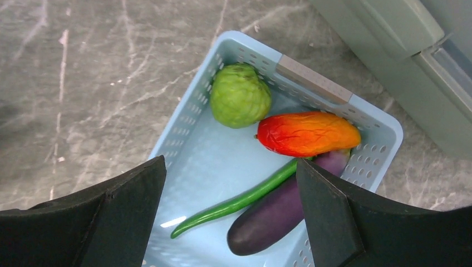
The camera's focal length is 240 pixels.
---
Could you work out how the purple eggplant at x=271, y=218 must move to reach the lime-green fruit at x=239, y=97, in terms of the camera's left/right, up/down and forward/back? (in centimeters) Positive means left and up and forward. (3.5, 13.4, -2.2)
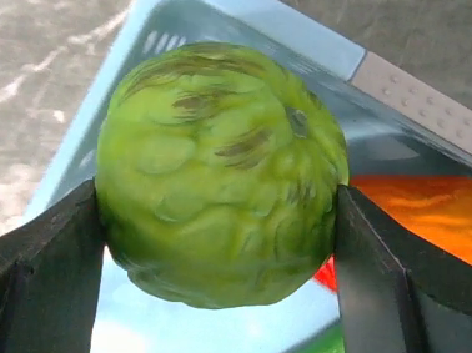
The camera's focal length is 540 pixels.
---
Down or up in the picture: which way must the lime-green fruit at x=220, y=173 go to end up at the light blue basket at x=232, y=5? up
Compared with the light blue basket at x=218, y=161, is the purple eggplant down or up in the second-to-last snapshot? down
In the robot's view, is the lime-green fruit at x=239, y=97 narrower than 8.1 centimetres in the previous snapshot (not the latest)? yes
